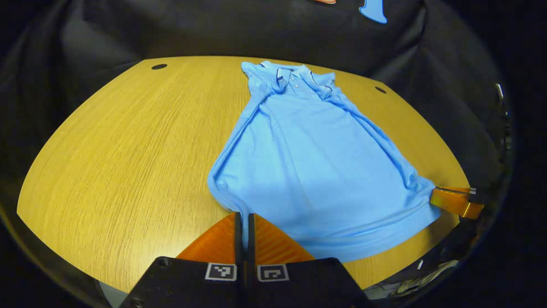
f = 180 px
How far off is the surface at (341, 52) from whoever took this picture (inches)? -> Maybe 22 inches.
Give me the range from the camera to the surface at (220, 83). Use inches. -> The surface at (220, 83) sits about 15 inches away.
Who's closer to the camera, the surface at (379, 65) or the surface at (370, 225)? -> The surface at (370, 225) is closer to the camera.
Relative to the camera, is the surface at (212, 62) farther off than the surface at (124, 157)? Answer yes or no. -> yes
